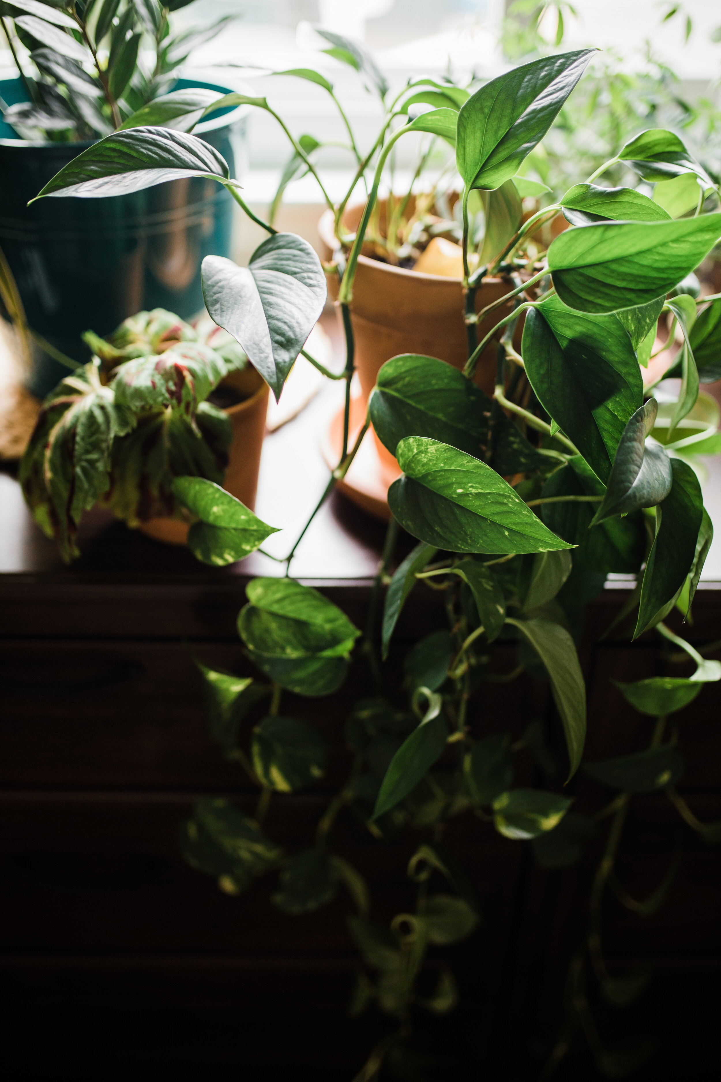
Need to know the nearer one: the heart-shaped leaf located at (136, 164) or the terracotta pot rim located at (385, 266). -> The heart-shaped leaf is closer.
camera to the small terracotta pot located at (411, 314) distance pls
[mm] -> I'd say 640 mm.
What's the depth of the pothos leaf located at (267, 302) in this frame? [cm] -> Roughly 45.2 cm from the viewpoint.
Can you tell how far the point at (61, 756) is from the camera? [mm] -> The point at (61, 756) sits about 801 mm away.
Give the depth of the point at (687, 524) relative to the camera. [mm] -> Roughly 477 mm from the viewpoint.
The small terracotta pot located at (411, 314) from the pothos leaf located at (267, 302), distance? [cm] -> Looks like 20.5 cm.
